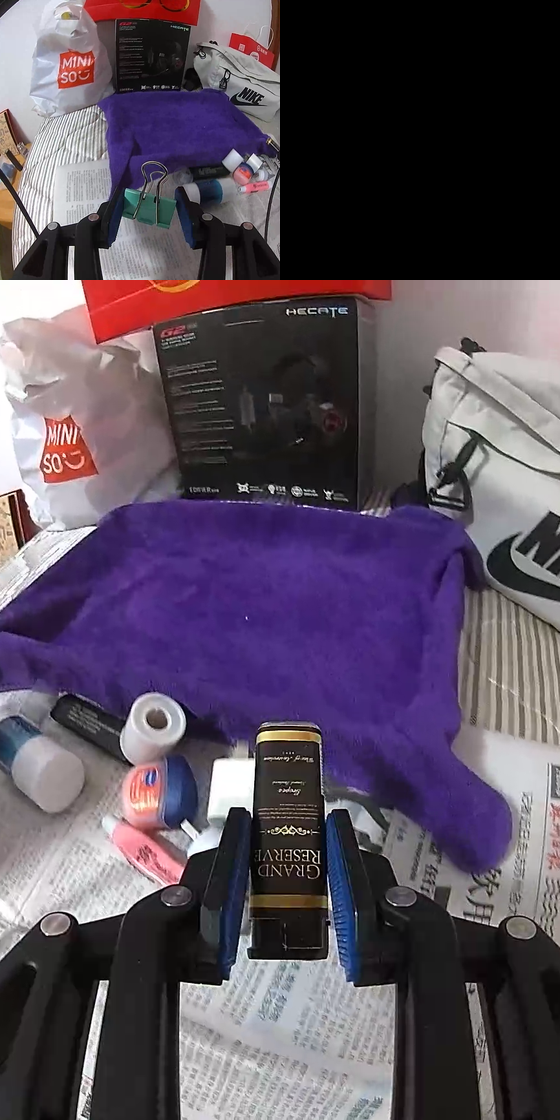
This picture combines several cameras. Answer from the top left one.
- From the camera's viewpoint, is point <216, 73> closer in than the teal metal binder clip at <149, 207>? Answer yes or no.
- no
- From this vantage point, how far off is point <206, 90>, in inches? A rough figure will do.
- 15 inches
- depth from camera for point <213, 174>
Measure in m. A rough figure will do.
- 0.20 meters
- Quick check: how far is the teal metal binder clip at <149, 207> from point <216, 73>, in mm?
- 418 millimeters
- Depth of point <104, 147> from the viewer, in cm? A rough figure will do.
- 26 centimeters
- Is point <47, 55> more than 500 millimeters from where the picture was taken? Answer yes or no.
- no
